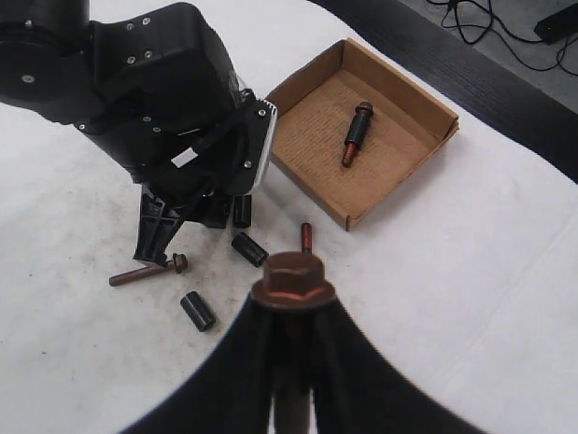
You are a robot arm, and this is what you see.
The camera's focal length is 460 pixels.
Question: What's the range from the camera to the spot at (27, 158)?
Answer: approximately 20.1in

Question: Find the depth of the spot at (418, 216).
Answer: approximately 17.8in

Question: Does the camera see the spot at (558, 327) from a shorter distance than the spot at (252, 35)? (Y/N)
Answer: Y

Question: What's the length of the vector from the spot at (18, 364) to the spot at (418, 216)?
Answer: approximately 15.8in

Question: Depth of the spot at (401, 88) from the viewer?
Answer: approximately 18.5in

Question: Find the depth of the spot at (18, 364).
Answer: approximately 16.9in

